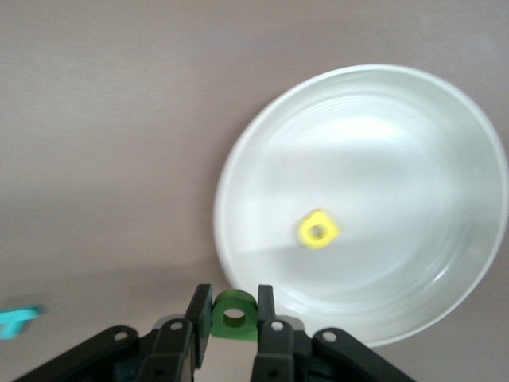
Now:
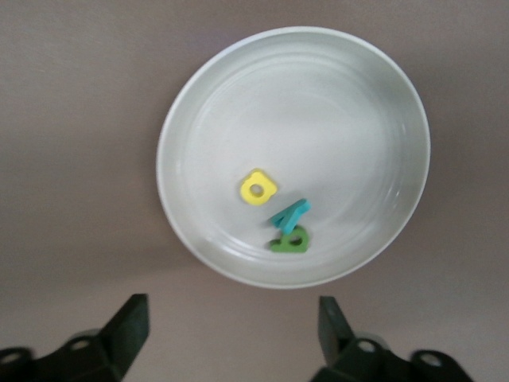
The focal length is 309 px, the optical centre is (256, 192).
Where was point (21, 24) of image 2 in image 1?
[101, 51]
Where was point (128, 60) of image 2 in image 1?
[198, 90]
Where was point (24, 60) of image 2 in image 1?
[95, 84]
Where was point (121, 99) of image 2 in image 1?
[185, 128]
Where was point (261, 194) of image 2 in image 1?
[320, 237]
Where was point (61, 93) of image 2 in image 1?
[125, 118]
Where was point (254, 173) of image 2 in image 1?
[315, 213]
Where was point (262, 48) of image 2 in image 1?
[339, 85]
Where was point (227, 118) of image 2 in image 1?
[292, 154]
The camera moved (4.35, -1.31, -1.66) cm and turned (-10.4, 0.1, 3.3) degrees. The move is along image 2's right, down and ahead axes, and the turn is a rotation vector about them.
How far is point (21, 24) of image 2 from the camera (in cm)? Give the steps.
Same point in image 1: (101, 51)
Lens distortion: small
Corrected for the turn = (101, 51) rotated by (10.4, -0.1, -3.3) degrees = (73, -13)
Shift in x = 73 - 21 = 52 px
Pixels from centre = 73 - 256 = -183 px
Depth = (focal length * move right - pixels from centre * move ahead) / shift = (309 * 4.35 - (-183) * (-1.66)) / 52 = (1344.15 - 303.78) / 52 = 1040.37 / 52 = 20.0 cm
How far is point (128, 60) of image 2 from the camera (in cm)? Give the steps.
Same point in image 1: (198, 90)
Lens distortion: small
Corrected for the turn = (198, 90) rotated by (10.4, -0.1, -3.3) degrees = (185, 27)
Shift in x = 185 - 128 = 57 px
Pixels from centre = 185 - 256 = -71 px
Depth = (focal length * move right - pixels from centre * move ahead) / shift = (309 * 4.35 - (-71) * (-1.66)) / 57 = (1344.15 - 117.86) / 57 = 1226.29 / 57 = 21.5 cm
